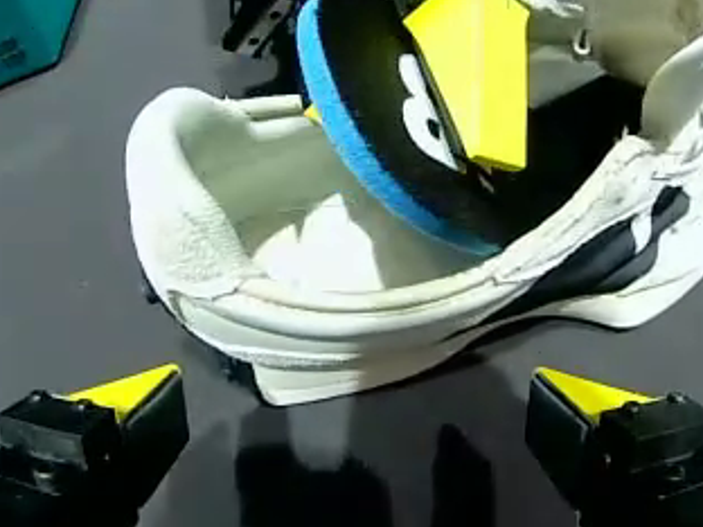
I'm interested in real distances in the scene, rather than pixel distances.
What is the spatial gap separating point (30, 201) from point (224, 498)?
19.5 cm

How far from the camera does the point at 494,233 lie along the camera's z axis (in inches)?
3.79

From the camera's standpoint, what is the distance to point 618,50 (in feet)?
0.392

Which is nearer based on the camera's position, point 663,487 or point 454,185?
point 663,487

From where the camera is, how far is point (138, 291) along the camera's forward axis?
20.9 centimetres

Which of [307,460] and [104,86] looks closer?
[307,460]

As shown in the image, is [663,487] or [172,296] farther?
[172,296]

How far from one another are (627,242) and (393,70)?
9.3cm

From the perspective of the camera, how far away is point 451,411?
0.602 ft

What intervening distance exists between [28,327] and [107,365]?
5.6 cm

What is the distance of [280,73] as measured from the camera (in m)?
0.252

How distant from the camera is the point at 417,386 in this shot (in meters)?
0.188

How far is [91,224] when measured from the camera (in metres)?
0.224

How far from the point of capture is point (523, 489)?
16.9 cm

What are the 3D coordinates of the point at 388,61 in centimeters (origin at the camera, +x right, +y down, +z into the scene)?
(0.7, -4.0, 9.0)

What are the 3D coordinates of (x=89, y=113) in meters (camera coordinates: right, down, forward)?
(-0.164, -0.087, 0.252)

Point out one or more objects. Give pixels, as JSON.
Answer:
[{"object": "shoe", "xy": [350, 278]}, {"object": "insole", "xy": [361, 106]}]

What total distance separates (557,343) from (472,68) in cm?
14.2
